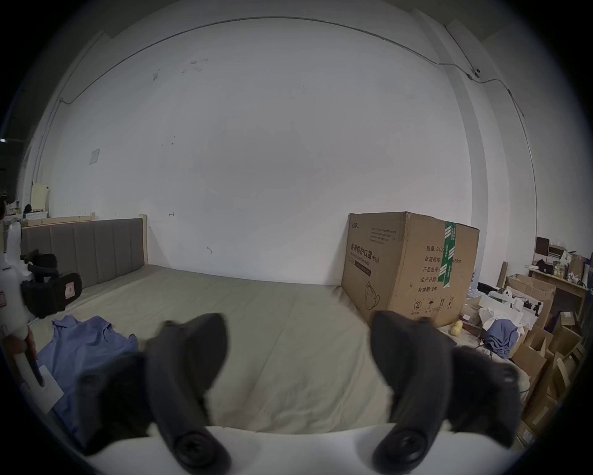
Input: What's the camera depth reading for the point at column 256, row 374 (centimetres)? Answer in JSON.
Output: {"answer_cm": 37.4}
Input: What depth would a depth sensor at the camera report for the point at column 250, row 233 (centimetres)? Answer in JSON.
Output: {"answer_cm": 111.0}
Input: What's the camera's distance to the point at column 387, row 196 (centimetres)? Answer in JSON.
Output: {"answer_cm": 112.6}
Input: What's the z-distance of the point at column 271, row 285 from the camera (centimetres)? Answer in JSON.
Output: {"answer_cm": 105.7}
